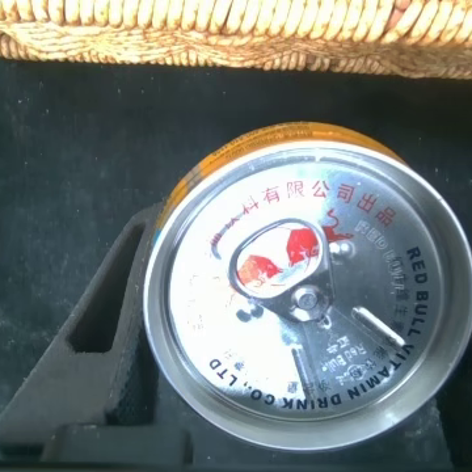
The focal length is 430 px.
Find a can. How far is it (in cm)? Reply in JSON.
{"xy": [312, 282], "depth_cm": 8.5}
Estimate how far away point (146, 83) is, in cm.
14.5
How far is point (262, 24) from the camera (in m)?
0.08
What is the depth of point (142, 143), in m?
0.15
